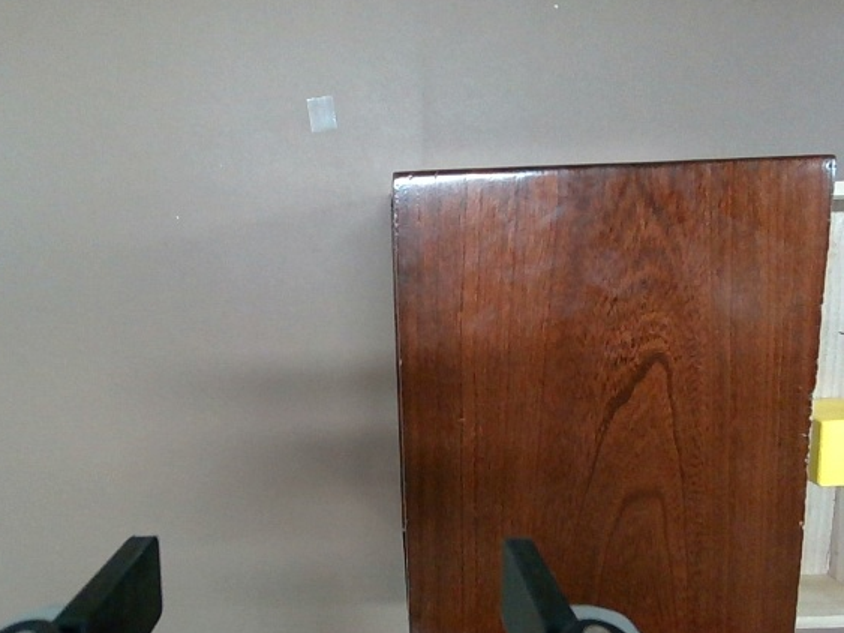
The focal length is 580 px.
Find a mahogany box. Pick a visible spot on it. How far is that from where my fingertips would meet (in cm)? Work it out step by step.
Where the fingertips would meet: at (332, 551), depth ≈ 16.4 cm
Mahogany box: at (604, 417), depth ≈ 35.8 cm
Ahead = object depth - fingertip depth = 35.8 - 16.4 = 19.4 cm
Right of the fingertips ≈ 15.6 cm
Down from the fingertips ≈ -0.9 cm
Straight-line distance = √(ahead² + right² + down²) = √(19.4² + 15.6² + (-0.9)²) = 24.9 cm
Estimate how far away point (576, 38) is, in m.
0.515
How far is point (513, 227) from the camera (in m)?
0.339
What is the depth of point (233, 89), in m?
0.526
